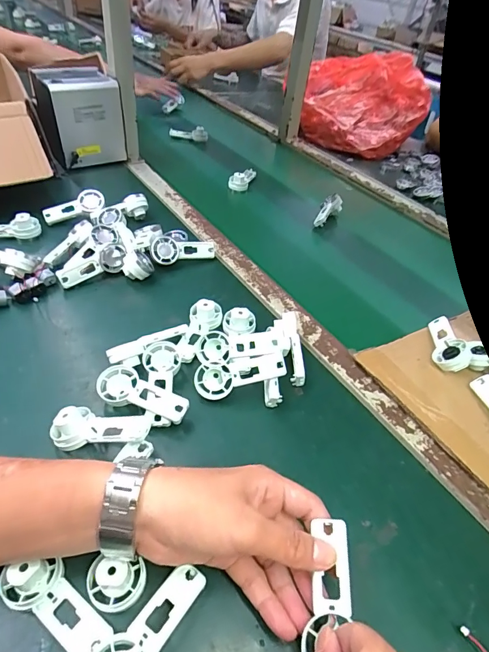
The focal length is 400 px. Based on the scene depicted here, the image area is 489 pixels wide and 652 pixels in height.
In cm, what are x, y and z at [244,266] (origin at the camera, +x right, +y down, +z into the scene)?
(0.0, -8.9, 60.0)

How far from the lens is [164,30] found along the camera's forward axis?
2.071 metres

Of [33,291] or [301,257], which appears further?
[301,257]

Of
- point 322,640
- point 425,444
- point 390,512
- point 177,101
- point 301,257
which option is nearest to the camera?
point 322,640

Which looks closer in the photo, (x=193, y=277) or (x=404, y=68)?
(x=193, y=277)

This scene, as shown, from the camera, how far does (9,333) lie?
470 millimetres

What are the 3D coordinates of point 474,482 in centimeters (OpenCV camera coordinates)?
(21.5, 14.6, 37.4)

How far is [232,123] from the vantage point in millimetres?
1239

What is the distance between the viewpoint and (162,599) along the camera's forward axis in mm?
276

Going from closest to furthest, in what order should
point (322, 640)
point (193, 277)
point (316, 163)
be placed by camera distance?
point (322, 640) < point (193, 277) < point (316, 163)

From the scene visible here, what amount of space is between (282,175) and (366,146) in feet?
0.767

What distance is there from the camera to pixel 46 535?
0.836ft

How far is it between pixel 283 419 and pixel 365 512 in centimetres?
11.3

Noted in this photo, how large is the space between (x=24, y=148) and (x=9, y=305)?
0.880ft

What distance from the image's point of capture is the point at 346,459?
0.383m

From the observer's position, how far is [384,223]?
0.840m

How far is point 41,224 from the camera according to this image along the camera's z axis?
624 millimetres

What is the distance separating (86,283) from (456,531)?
19.43 inches

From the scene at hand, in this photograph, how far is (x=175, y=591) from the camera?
0.921 feet

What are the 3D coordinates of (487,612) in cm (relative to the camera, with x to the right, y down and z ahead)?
(18.2, 21.5, 30.0)

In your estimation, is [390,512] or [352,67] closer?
[390,512]

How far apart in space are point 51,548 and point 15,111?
2.137 ft

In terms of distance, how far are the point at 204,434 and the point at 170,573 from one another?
136 mm
